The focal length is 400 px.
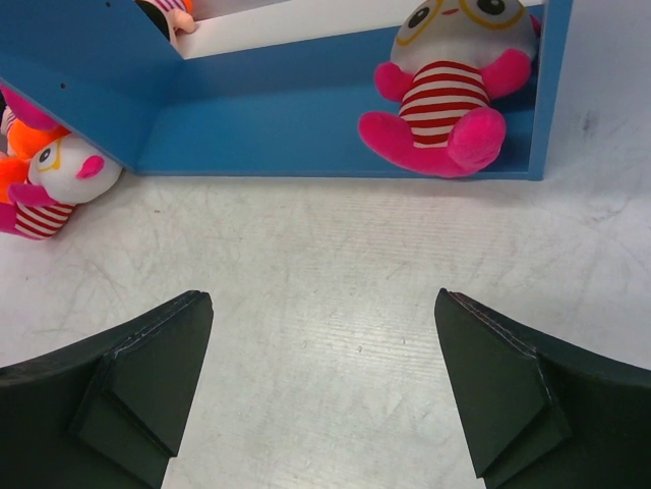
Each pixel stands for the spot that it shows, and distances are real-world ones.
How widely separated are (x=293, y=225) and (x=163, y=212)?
0.194m

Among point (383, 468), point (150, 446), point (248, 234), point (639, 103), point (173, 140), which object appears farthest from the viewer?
point (173, 140)

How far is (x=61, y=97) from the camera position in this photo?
44.7cm

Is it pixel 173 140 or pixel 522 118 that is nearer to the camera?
pixel 522 118

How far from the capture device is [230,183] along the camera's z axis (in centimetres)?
48.3

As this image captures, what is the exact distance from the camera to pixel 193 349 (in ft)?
0.421

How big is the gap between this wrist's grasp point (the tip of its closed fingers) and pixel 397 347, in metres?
0.207

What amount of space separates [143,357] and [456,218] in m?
0.313

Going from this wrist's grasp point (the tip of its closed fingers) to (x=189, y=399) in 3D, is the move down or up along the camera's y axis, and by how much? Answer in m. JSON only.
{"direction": "down", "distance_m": 0.031}

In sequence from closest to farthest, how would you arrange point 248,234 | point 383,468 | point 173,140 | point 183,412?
point 183,412
point 383,468
point 248,234
point 173,140

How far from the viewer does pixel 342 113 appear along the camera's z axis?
442mm

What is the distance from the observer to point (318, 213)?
41.7 cm

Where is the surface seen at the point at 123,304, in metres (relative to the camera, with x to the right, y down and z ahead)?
(-0.238, 0.072, 0.473)

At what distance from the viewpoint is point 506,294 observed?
12.50 inches

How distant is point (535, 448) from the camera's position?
79 millimetres

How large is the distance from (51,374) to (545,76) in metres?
0.278

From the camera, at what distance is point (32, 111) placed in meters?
0.455

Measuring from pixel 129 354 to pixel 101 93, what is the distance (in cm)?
50.9

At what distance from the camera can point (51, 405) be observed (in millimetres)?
63

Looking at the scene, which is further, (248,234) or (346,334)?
(248,234)

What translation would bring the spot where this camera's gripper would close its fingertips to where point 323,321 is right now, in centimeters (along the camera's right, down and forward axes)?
(0.3, 5.3, 21.9)

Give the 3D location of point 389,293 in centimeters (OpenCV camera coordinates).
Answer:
(5.8, 4.5, 35.5)

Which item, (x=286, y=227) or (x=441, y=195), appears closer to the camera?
(x=441, y=195)

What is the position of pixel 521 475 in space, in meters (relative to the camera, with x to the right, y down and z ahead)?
(0.042, 0.050, 0.085)

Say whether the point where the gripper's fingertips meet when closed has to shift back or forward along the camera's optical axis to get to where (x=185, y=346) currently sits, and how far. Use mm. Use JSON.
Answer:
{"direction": "back", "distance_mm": 28}

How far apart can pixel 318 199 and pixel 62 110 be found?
31.1 cm

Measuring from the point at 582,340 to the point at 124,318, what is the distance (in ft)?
1.493
